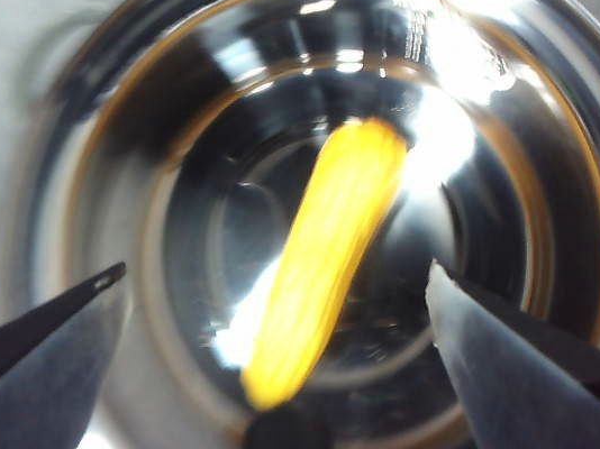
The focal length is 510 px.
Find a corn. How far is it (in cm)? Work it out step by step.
Pixel: (352, 188)
Edges: (269, 408), (378, 119)
Apparent size = √((378 - 269)² + (408 - 119)²) = 309 px
Real size ≈ 14.5 cm
Distance from the camera = focal length · real size / apparent size = 510 · 14.5 / 309 = 23.9 cm
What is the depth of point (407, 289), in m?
0.267
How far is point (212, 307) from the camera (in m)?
0.275
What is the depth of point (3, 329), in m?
0.093
